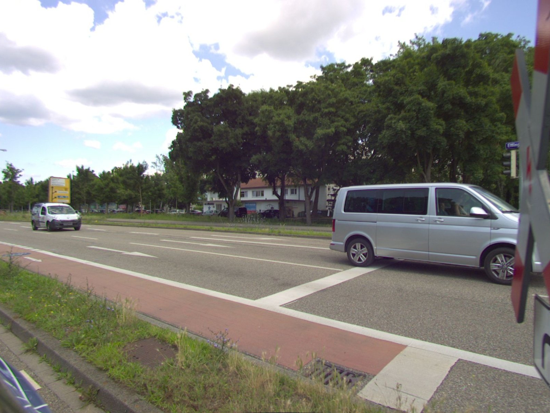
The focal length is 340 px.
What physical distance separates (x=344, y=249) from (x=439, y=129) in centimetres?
1437

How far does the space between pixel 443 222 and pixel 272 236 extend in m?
10.5

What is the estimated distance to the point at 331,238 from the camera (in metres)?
8.70

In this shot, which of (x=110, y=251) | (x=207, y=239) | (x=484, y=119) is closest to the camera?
(x=110, y=251)

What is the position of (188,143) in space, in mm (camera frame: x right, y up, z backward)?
(-8019, 5762, -32291)

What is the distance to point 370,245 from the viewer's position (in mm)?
7907

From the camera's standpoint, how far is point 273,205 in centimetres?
6064

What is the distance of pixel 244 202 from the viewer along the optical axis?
65.8 meters

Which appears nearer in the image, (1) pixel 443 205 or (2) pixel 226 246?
(1) pixel 443 205

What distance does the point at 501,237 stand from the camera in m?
6.54

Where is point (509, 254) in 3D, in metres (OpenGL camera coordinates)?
(4.59, -0.92, -6.58)

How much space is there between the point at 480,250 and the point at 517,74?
5776 mm

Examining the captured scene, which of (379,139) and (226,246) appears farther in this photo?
(379,139)

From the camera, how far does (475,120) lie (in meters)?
20.5

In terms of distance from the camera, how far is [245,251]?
11055 mm

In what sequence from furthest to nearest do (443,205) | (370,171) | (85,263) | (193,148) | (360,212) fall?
(193,148), (370,171), (85,263), (360,212), (443,205)

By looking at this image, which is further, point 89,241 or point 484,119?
point 484,119

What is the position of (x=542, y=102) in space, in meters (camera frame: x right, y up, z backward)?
(0.99, 0.37, -1.24)

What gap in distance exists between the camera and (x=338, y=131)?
83.1ft

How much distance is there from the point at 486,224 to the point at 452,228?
0.59 m

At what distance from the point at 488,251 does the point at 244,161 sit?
28585 mm

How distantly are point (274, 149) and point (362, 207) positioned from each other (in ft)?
85.7

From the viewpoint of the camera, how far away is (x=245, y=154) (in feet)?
110
